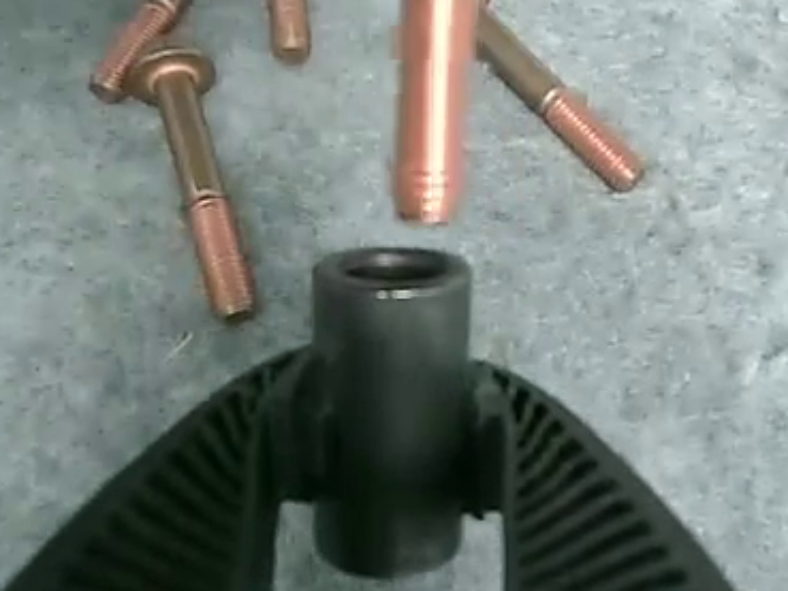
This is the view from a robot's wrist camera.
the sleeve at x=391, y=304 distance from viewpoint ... 10.9 cm
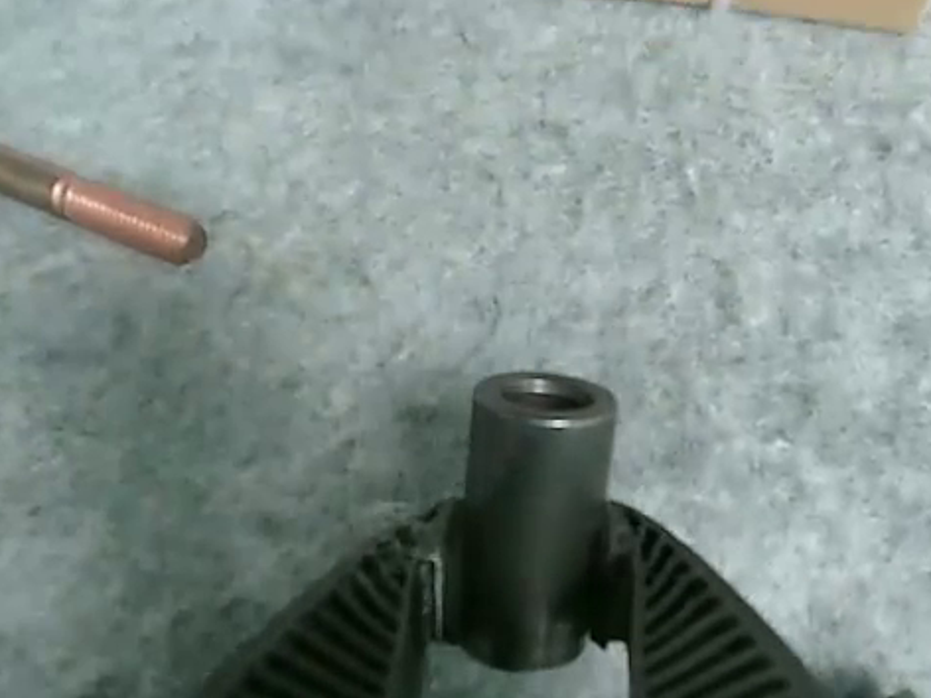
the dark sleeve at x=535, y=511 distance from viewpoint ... 10.9 cm
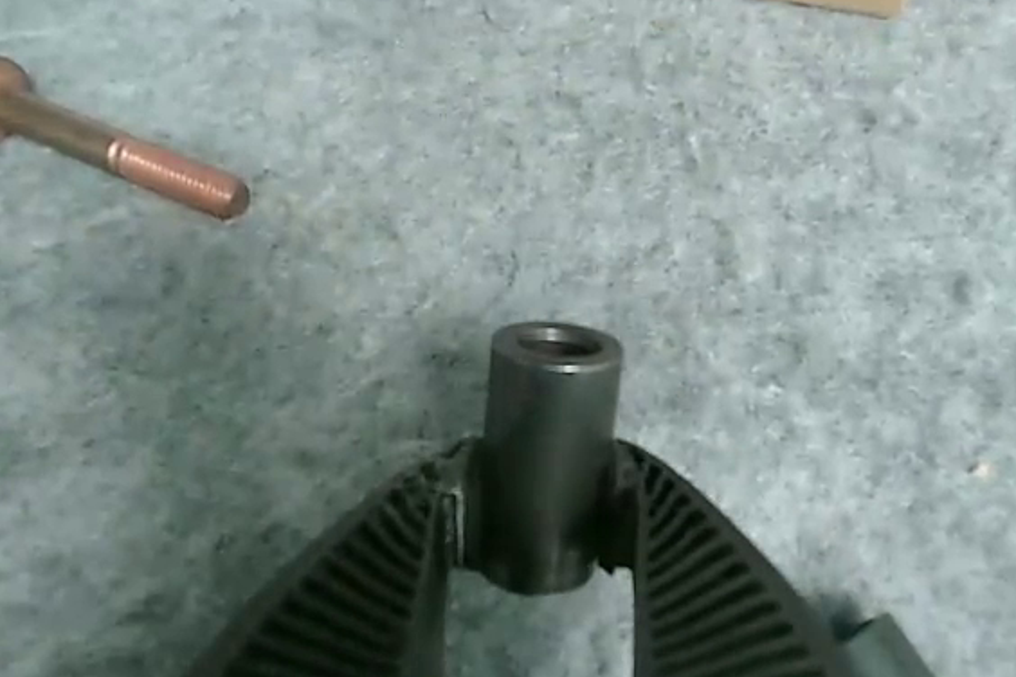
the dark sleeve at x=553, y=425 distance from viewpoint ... 10.9 cm
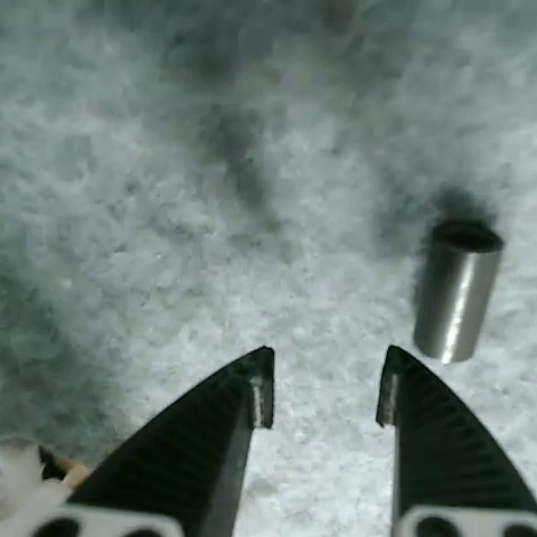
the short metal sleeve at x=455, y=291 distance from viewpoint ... 12.7 cm
